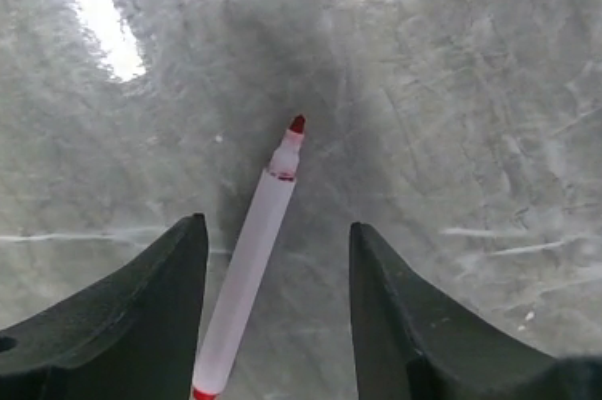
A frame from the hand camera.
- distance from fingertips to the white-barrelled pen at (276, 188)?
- about 0.7 inches
